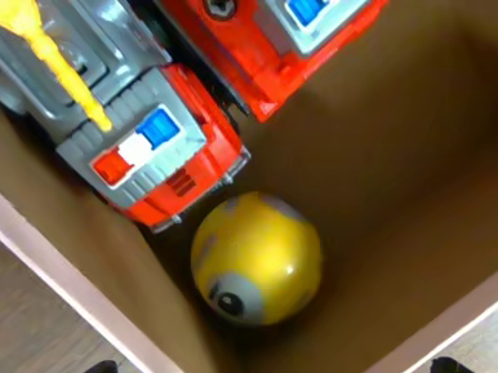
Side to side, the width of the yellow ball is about fifty-six millimetres.
